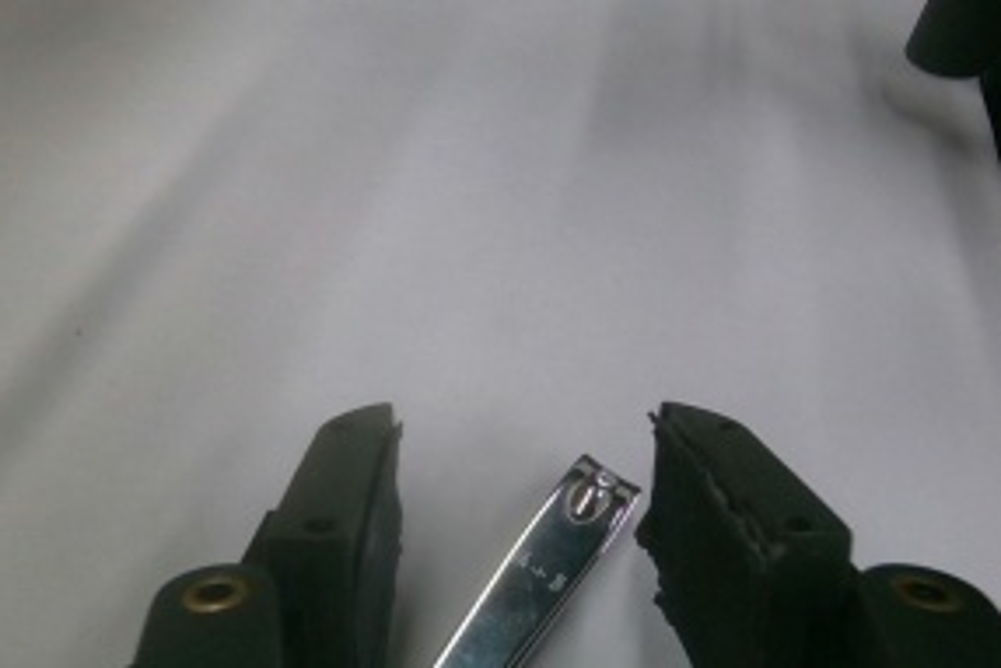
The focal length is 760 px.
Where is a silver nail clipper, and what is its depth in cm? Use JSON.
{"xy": [516, 620], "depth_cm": 11.3}
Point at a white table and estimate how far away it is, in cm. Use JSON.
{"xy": [145, 264], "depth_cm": 14.8}
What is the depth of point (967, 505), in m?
0.15
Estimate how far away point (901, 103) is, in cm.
24.4
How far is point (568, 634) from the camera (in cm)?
12.0
